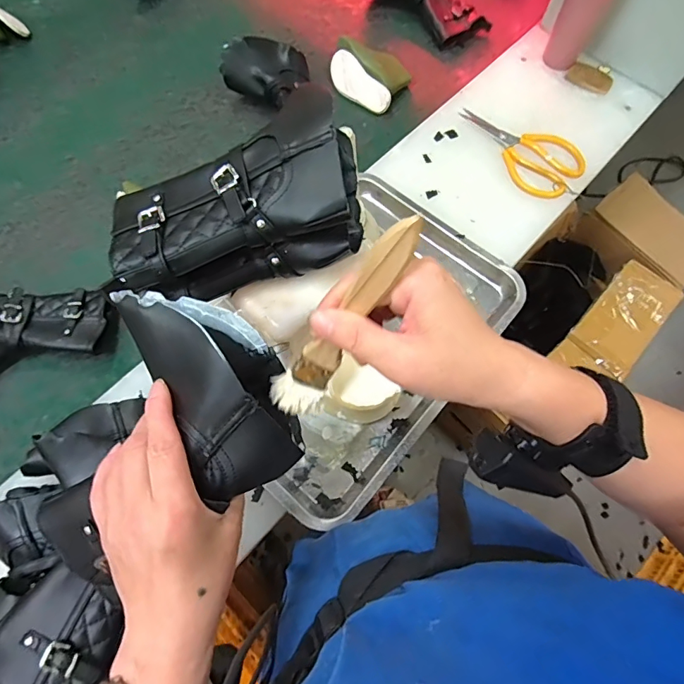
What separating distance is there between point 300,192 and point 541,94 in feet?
1.907

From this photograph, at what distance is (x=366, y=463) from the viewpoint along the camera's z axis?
50.5cm

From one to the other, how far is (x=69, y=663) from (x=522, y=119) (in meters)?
0.819

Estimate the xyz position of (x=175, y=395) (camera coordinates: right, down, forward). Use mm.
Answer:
(-99, 32, 271)

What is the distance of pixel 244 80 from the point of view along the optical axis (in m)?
0.709

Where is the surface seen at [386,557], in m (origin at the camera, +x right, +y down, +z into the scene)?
(0.031, 0.151, 0.320)

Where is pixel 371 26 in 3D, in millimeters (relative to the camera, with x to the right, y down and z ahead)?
(54, -565, 817)

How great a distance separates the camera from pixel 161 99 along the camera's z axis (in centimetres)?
74.7

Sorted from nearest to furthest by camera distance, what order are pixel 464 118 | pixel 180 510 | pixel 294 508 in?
1. pixel 180 510
2. pixel 294 508
3. pixel 464 118

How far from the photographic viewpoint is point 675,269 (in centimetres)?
115.1

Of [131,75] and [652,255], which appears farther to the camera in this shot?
[652,255]

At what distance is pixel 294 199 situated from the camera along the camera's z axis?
32.0cm

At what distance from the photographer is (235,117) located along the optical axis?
2.447 feet

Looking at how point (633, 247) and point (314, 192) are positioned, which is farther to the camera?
point (633, 247)

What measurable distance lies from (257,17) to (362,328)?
0.866 metres

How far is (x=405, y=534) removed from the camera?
348mm

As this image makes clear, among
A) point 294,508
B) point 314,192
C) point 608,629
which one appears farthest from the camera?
point 294,508

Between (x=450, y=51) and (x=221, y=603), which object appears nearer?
(x=221, y=603)

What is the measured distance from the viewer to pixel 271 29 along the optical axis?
2.708ft

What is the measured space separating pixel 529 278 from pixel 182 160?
993mm

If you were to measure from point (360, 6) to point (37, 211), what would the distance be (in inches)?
26.36

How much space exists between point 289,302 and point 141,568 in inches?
8.81

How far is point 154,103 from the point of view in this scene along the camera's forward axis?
74.4cm
